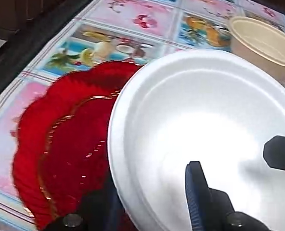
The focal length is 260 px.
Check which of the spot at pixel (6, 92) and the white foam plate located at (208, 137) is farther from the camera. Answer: the spot at pixel (6, 92)
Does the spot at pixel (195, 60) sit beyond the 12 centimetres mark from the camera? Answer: yes
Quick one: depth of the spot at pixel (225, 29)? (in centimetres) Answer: 46.6 centimetres
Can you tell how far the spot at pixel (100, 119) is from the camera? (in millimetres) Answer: 224 millimetres
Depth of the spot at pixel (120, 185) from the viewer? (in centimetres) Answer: 10.3 centimetres
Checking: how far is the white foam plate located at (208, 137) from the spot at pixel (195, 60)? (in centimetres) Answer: 5.0 centimetres
